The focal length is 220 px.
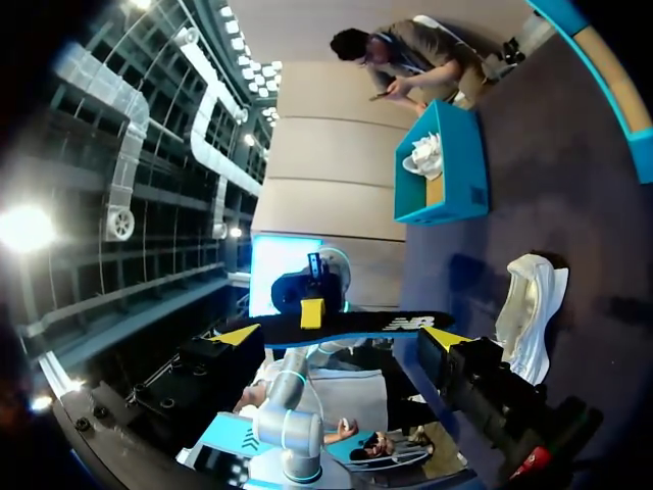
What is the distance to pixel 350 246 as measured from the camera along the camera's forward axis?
2.094m

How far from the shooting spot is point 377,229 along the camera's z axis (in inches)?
84.65

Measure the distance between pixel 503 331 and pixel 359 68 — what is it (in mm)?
2829

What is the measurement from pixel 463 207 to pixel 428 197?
0.367 m

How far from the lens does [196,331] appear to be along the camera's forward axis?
4806 millimetres

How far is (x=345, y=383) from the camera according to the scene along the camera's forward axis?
94.1 centimetres

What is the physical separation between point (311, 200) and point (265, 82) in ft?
15.729

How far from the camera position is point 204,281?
17.111ft

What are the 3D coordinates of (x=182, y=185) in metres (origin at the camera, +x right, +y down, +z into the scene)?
(-3.844, -1.589, 3.972)

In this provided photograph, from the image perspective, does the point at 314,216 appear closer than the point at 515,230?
No

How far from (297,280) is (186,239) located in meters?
5.871

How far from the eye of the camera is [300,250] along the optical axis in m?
1.926

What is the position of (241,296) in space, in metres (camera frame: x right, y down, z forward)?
(-3.155, 1.435, 6.171)

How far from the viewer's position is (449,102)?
3.367 feet

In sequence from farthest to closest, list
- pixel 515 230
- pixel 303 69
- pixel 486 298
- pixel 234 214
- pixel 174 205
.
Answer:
pixel 234 214
pixel 174 205
pixel 303 69
pixel 486 298
pixel 515 230

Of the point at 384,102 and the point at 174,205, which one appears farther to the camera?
the point at 174,205

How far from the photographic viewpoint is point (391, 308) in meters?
2.390

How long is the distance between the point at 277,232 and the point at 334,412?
64.58 inches

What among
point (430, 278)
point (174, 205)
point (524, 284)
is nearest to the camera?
point (524, 284)

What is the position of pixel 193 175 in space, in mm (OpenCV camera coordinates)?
(-3786, -1946, 4303)

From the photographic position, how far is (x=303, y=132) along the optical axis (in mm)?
2204

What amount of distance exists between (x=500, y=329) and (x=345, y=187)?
217.4cm

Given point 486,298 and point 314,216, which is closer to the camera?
point 486,298
